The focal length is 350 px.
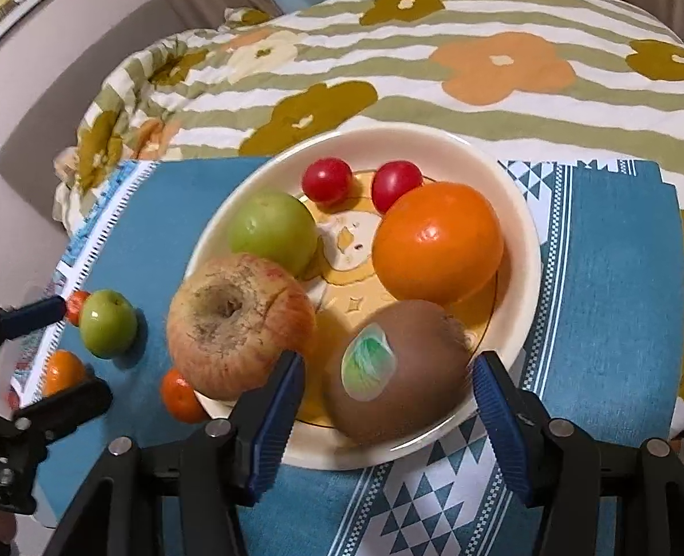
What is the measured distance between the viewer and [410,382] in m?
0.117

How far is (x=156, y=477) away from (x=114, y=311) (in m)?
0.216

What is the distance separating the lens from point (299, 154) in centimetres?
23.1

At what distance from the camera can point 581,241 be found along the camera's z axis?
157mm

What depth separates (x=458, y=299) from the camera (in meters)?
0.141

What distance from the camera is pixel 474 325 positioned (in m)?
0.158

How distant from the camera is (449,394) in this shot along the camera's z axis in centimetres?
11.8

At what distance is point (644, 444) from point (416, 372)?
0.079 meters

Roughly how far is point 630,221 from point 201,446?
0.721 feet

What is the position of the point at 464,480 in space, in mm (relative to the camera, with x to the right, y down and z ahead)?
(53, 93, 134)

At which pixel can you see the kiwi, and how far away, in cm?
(403, 378), 11.7 cm

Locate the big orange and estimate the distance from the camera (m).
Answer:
(438,240), 0.135 m

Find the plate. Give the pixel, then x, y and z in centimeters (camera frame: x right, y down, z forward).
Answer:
[524,235], at (8.1, -1.9, 14.2)

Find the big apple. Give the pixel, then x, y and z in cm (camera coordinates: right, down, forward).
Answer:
[237,326], at (-4.2, 1.9, 13.5)

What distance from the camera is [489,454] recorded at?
0.135m

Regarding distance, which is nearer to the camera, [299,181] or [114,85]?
[299,181]

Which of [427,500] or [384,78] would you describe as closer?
[427,500]

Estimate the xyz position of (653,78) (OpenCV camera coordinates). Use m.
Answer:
(0.559, -0.375, 0.371)

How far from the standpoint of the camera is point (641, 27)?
0.452 meters

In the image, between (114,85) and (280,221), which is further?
(114,85)

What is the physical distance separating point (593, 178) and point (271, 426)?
21.6 centimetres
